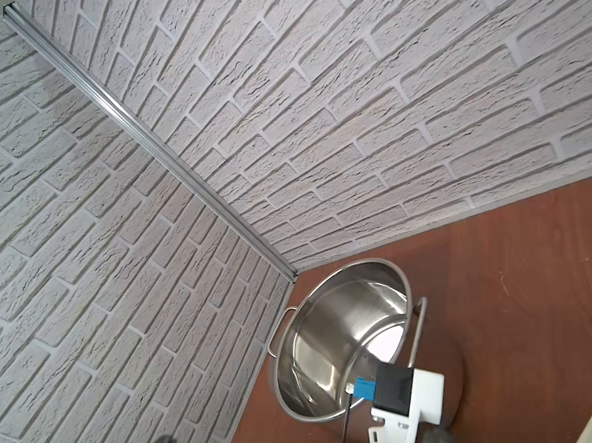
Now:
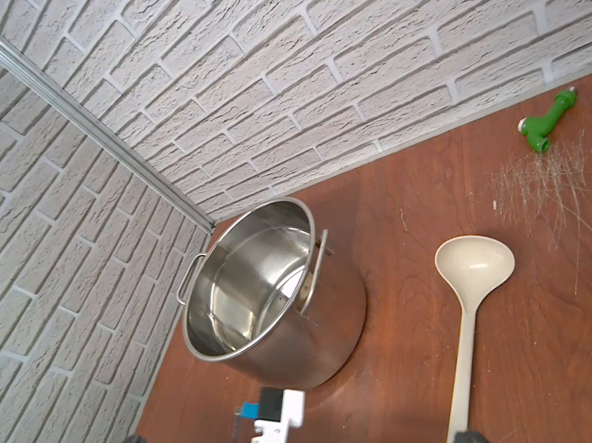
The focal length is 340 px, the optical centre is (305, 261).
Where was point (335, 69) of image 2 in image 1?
[426, 132]
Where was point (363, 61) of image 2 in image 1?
[456, 123]
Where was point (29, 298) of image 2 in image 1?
[139, 337]
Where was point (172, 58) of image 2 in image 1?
[272, 129]
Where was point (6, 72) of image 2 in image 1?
[139, 146]
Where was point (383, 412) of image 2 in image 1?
out of view
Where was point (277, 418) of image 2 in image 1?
moved
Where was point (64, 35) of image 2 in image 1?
[185, 115]
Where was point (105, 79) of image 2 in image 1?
[213, 148]
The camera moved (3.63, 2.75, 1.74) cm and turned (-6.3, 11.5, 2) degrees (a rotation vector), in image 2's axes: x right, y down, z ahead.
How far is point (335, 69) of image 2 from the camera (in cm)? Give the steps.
Match in image 1: (426, 132)
Lens distortion: small, but non-square pixels can throw off triangulation
Estimated depth ≈ 64.9 cm
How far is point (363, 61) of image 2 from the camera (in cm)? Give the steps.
Match in image 1: (456, 123)
Lens distortion: small, but non-square pixels can throw off triangulation
Estimated depth ≈ 62.5 cm
